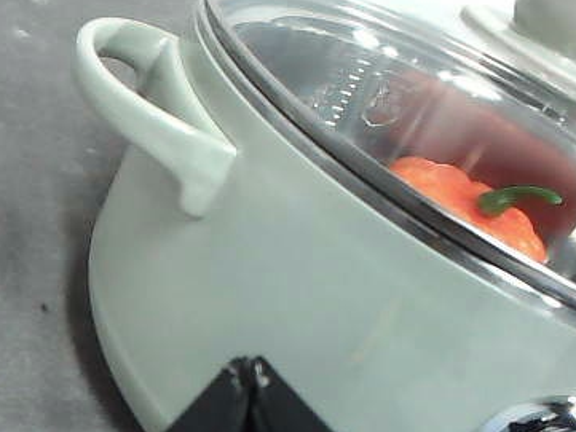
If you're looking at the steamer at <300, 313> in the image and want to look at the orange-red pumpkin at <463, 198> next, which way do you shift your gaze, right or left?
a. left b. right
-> b
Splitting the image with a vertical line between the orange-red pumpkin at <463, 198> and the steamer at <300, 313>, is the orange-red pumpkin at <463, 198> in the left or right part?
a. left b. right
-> b
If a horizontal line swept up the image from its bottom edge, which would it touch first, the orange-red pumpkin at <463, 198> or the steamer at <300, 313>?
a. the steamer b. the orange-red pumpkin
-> a
